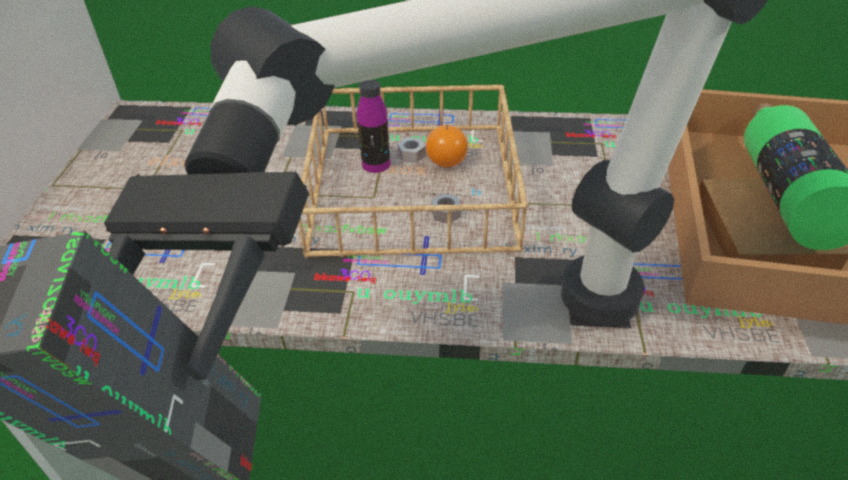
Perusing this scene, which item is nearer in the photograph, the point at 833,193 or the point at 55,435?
the point at 55,435

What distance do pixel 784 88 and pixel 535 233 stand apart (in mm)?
2334

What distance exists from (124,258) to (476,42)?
31.9 centimetres

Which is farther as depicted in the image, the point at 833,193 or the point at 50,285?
the point at 833,193

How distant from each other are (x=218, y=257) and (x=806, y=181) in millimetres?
740

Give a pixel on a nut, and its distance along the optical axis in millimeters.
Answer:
(411, 150), 1021 millimeters

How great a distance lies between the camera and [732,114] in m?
1.043

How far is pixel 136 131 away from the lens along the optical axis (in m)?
1.112

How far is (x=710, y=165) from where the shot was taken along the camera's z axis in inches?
39.67

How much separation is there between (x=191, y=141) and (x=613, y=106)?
6.435 ft

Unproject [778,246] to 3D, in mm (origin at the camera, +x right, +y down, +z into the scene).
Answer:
(447, 8, 826)

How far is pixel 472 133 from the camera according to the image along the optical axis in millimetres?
1089

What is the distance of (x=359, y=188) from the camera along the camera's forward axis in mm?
986

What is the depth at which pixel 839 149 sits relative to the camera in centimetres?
103.3

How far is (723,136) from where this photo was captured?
41.92 inches

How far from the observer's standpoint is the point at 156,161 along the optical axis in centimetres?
104.6

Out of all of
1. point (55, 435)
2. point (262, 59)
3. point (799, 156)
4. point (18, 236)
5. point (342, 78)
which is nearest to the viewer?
point (55, 435)

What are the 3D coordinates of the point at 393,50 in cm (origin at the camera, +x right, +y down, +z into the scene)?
(-2.5, -15.4, 53.2)
